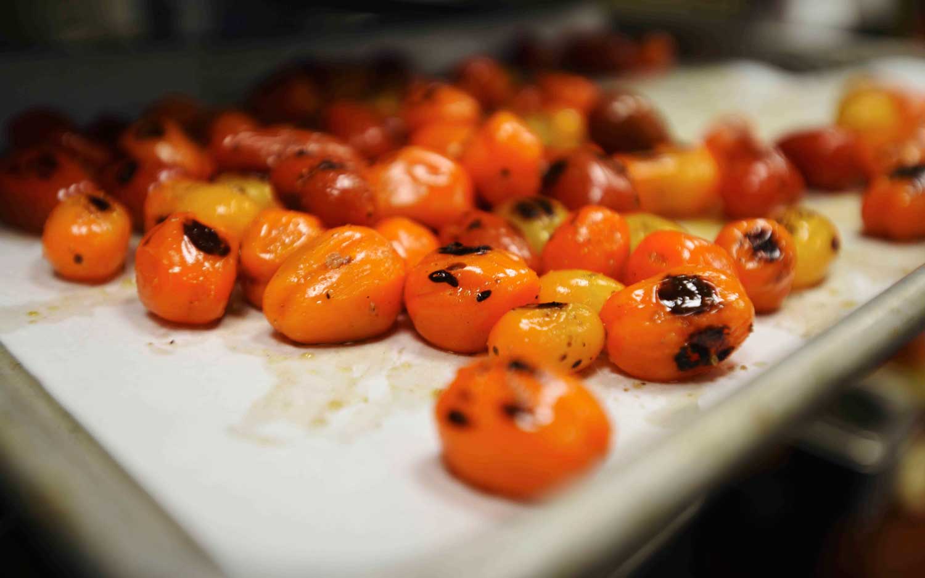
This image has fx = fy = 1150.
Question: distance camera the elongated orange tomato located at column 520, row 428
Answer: about 19.5 centimetres

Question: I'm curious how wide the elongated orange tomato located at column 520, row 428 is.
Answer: about 2.4 centimetres

